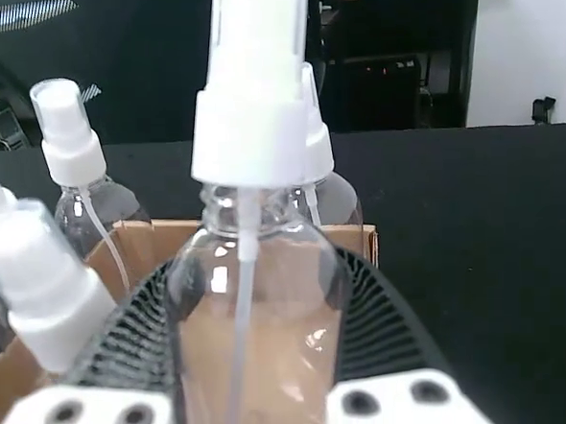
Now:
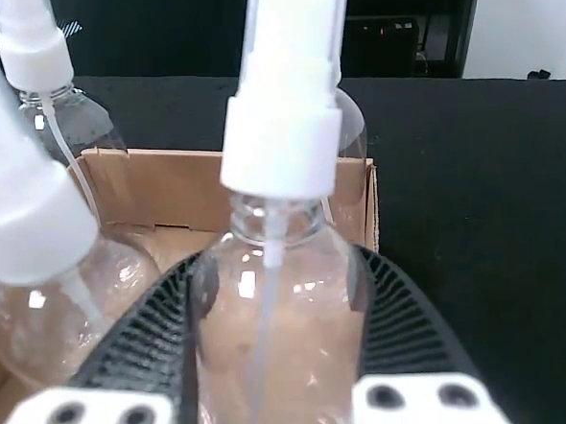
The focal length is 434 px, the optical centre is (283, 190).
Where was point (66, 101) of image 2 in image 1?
[101, 191]
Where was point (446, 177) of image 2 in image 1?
[448, 230]
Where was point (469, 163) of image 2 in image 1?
[469, 214]
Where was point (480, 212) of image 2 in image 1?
[482, 263]
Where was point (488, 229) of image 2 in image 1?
[491, 280]
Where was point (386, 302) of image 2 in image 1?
on the gripper
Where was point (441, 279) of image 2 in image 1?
[448, 332]
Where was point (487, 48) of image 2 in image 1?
[490, 79]
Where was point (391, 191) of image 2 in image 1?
[397, 245]
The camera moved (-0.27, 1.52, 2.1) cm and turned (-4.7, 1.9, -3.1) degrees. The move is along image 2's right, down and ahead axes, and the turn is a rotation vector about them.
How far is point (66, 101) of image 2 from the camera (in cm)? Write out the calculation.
Same point in image 1: (101, 191)
Lens distortion: small
Corrected for the turn = (101, 191) rotated by (4.7, -1.9, 3.1) degrees = (84, 145)
Parallax in y = 145 - 101 = 44 px
Pixels from centre = 145 - 190 = -45 px
Depth = (focal length × move down - pixels from centre × move ahead) / parallax = (434 × 1.52 - (-45) × 2.1) / 44 = (659.68 - (-94.5)) / 44 = 754.18 / 44 = 17.1 cm
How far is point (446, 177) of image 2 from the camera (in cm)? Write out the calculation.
Same point in image 1: (448, 230)
Lens distortion: small
Corrected for the turn = (448, 230) rotated by (4.7, -1.9, 3.1) degrees = (430, 202)
Parallax in y = 202 - 177 = 25 px
Pixels from centre = 202 - 190 = 12 px
Depth = (focal length × move down - pixels from centre × move ahead) / parallax = (434 × 1.52 - 12 × 2.1) / 25 = (659.68 - 25.2) / 25 = 634.48 / 25 = 25.4 cm
